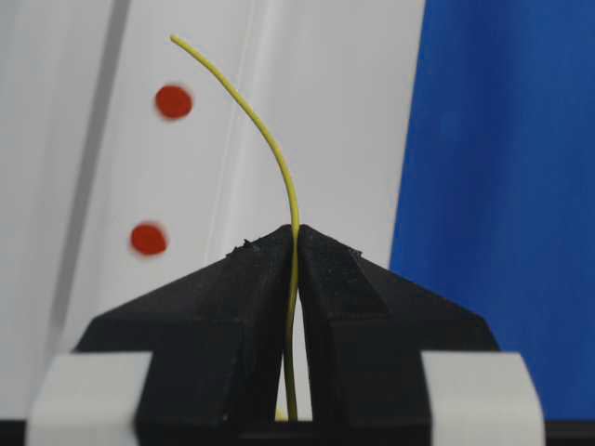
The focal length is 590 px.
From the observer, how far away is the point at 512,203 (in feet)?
0.976

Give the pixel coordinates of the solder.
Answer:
[273, 148]

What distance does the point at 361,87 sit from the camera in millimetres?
297

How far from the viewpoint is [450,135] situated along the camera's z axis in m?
0.300

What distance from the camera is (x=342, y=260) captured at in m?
0.117

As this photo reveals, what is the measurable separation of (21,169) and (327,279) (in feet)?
0.724

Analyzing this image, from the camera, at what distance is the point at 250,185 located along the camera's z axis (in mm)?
286

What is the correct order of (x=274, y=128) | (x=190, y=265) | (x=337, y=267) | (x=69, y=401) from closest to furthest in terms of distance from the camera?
(x=69, y=401) → (x=337, y=267) → (x=190, y=265) → (x=274, y=128)

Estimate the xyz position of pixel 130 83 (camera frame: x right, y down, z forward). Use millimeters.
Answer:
(-71, -62, 268)

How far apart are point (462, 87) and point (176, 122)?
0.147 metres

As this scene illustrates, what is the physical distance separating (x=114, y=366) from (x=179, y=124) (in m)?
0.210

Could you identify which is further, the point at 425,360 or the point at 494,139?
the point at 494,139

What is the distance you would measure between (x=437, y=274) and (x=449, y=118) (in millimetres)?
80

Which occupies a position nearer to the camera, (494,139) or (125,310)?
(125,310)

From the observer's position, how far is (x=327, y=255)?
4.79 inches

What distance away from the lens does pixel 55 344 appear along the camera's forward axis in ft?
0.890

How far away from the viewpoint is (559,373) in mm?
292

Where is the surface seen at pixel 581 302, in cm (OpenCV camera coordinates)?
(14.8, 4.2, 29.5)
